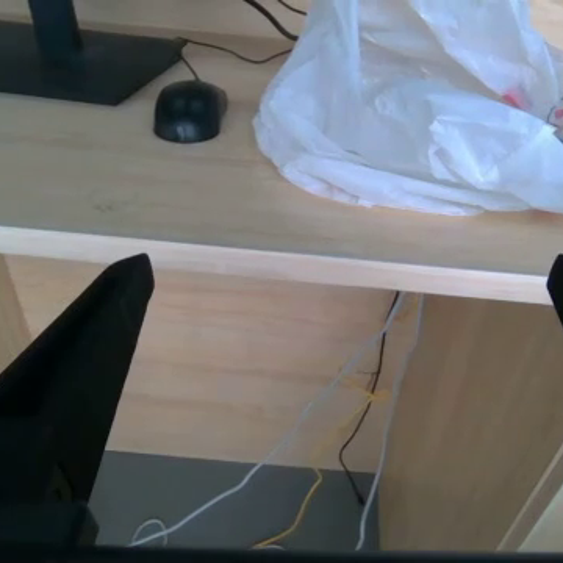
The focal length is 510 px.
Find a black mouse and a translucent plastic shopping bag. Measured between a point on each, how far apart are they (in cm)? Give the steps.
Black mouse: pixel (190, 108), depth ≈ 37.1 cm
Translucent plastic shopping bag: pixel (444, 108), depth ≈ 24.3 cm
Offset in the image plane ≈ 16.0 cm
Depth offset = 37.1 - 24.3 = 12.8 cm
Straight-line distance = √(offset in the image plane² + depth offset²) = √(16.0² + 12.8²) = 20.5 cm
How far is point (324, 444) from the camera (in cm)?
105.0
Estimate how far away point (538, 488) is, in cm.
40.5
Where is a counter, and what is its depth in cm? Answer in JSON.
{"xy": [365, 254], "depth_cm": 26.7}
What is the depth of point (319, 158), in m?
0.32
